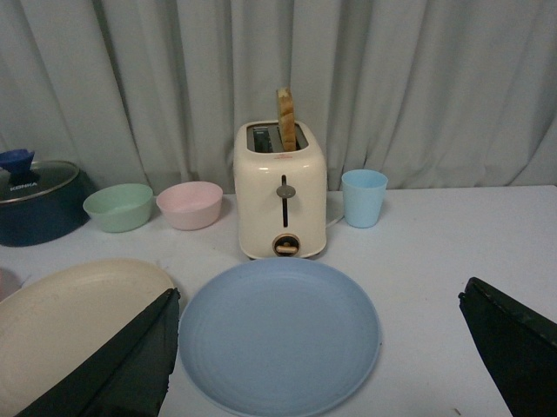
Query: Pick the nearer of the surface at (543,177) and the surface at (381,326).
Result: The surface at (381,326).
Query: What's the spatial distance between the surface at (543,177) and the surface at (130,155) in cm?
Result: 84.0 centimetres.
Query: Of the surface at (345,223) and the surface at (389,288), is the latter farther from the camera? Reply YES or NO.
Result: NO.
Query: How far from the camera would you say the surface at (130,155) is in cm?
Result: 65.4 centimetres.
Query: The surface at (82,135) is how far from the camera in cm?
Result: 62.0 centimetres.
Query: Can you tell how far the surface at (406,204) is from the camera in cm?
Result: 68.1 centimetres.
